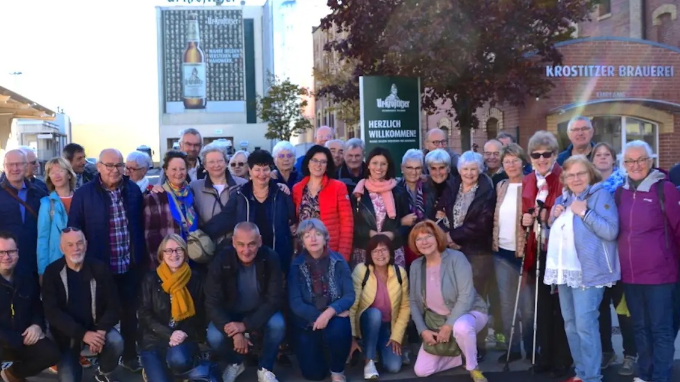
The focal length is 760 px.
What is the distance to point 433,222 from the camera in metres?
6.37

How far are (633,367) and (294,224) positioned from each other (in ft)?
9.99

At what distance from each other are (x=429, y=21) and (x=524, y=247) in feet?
25.6

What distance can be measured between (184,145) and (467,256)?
320 centimetres

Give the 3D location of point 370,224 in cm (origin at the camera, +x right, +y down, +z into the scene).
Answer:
(27, 30, 684)

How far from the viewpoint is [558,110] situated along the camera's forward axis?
17.0 metres

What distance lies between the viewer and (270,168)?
669 cm

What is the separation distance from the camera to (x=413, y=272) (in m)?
6.46

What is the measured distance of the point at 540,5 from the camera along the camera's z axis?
14.4 metres

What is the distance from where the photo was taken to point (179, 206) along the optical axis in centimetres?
654

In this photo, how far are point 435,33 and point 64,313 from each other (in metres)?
9.15

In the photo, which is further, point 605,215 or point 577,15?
point 577,15

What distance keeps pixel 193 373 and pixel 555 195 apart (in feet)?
10.3

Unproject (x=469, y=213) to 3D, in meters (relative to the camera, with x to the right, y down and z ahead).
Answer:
(1.13, 0.19, 6.70)

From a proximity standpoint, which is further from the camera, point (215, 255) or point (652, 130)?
point (652, 130)

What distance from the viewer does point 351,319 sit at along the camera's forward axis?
641 cm

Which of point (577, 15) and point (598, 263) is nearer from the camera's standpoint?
point (598, 263)

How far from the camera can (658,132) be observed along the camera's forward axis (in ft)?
60.5

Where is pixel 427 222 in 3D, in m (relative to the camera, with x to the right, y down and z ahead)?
(0.72, 0.27, 6.35)

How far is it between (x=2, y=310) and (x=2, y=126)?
53.5 m

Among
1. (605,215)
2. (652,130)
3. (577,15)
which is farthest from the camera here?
(652,130)

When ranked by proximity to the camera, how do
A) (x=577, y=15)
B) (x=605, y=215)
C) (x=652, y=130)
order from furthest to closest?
1. (x=652, y=130)
2. (x=577, y=15)
3. (x=605, y=215)

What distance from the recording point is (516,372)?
20.7 feet
